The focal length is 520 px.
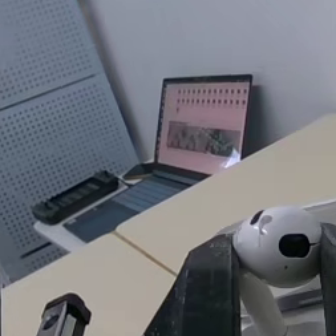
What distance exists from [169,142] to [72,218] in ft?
1.038

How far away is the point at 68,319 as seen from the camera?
180 mm

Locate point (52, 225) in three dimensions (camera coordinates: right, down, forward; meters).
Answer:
(-0.249, 0.126, 1.170)

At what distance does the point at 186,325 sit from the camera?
0.224 ft

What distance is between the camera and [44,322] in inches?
7.21

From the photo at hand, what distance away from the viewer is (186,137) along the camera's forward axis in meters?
1.256

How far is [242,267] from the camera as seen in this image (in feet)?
0.312

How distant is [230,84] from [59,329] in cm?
93.0

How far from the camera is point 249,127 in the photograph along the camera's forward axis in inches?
43.06

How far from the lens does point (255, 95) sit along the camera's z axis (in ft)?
3.436

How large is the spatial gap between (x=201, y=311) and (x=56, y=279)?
583mm

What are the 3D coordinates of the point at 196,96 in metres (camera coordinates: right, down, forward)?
(0.068, -0.159, 1.172)

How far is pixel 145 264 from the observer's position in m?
0.599

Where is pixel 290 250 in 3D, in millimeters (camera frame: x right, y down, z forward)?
(22, 15, 93)

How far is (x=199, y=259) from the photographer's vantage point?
3.26 inches
